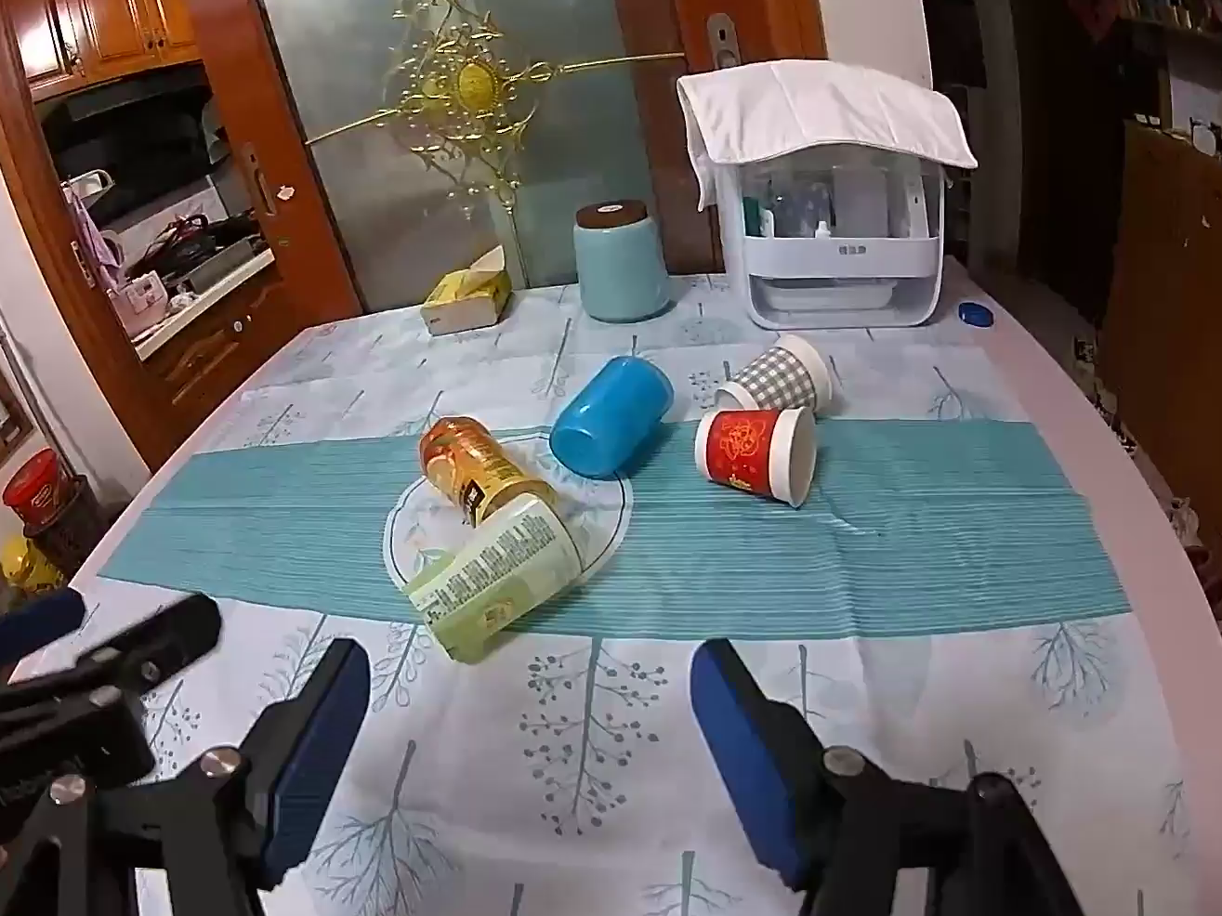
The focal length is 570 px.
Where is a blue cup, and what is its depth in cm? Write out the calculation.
Pixel: (608, 421)
Endpoints: (580, 391), (643, 443)
Size in the image = √((643 - 580)² + (443 - 391)²) = 82 px
True size ≈ 6.4 cm
Distance = focal length × true size / size in the image = 570 × 6.4 / 82 = 44.5 cm
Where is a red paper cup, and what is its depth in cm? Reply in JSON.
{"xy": [747, 450], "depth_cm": 36.8}
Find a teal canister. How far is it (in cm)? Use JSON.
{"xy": [618, 249], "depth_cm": 60.0}
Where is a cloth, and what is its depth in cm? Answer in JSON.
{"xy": [530, 873], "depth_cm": 23.9}
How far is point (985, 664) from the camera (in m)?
0.25
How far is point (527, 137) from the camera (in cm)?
69.8
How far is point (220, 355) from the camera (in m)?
1.56
